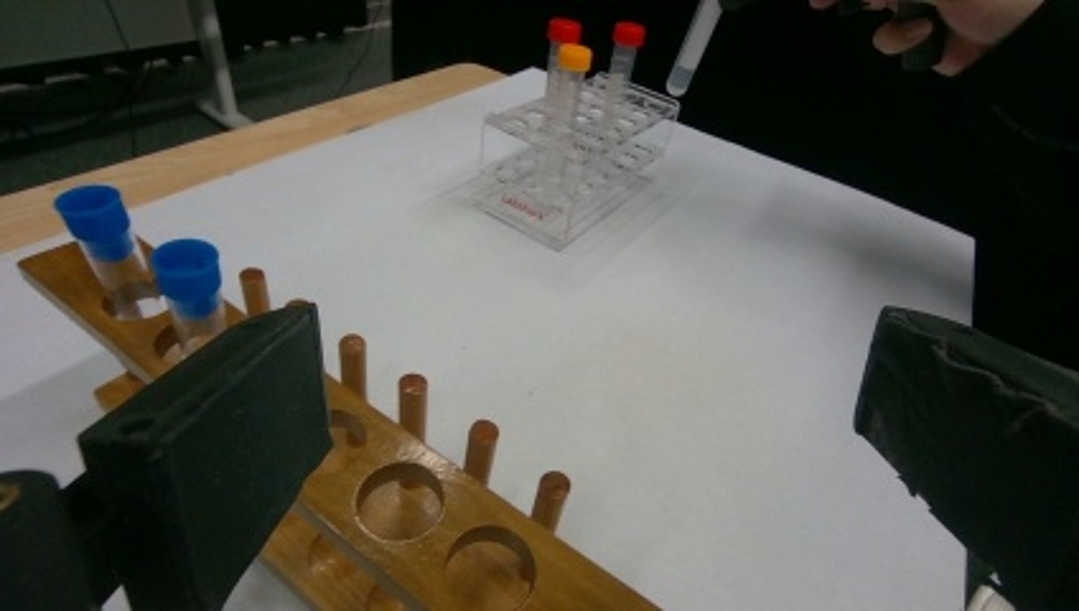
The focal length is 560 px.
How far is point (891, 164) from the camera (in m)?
0.711
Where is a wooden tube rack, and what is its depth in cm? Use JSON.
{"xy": [444, 561], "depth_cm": 13.7}
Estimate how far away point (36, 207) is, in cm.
37.5
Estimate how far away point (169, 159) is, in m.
0.443
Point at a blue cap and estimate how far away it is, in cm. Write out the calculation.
Position in the image: (184, 258)
Endpoints: (185, 240), (185, 314)
Span in the image = 314 - 240 = 74 px
Actual span: about 2.1 cm
Distance from the camera = focal length * actual span / span in the image = 560 * 2.1 / 74 = 15.9 cm
